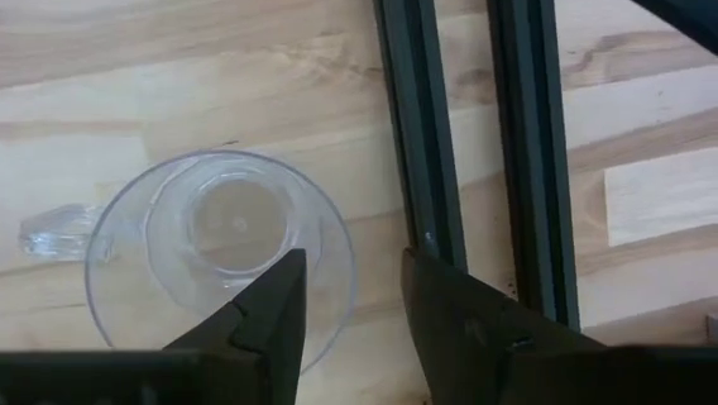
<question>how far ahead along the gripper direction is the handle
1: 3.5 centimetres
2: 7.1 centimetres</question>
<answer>2</answer>
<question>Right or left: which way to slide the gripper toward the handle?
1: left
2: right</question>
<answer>1</answer>
